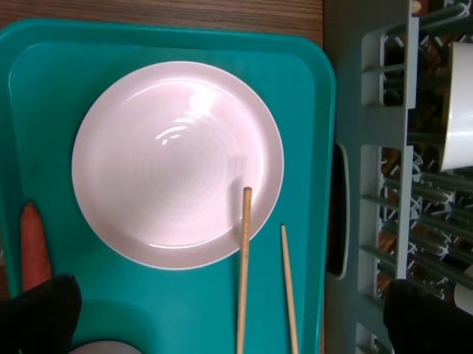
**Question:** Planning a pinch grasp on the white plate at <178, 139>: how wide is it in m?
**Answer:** Roughly 0.186 meters

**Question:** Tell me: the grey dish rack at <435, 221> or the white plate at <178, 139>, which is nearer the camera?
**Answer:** The white plate

